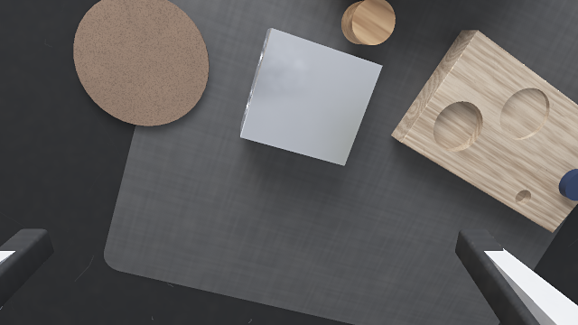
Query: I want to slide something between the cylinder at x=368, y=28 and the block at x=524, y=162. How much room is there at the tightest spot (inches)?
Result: 2.1 inches
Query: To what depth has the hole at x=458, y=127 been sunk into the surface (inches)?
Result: 0.3 inches
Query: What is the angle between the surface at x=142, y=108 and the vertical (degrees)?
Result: 90 degrees
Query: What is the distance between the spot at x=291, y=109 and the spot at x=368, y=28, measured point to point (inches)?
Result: 2.9 inches
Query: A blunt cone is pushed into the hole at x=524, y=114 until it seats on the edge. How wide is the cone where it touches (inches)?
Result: 1.6 inches
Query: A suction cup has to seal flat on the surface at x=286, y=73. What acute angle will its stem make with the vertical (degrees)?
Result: 0 degrees
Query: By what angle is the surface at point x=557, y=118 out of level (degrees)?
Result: 0 degrees
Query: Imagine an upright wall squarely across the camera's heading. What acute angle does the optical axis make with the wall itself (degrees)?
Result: 20 degrees
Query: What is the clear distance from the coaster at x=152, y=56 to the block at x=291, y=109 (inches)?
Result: 1.2 inches
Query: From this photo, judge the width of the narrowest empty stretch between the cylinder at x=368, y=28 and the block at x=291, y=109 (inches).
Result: 0.4 inches
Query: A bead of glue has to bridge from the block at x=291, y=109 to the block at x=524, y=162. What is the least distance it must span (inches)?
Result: 1.6 inches
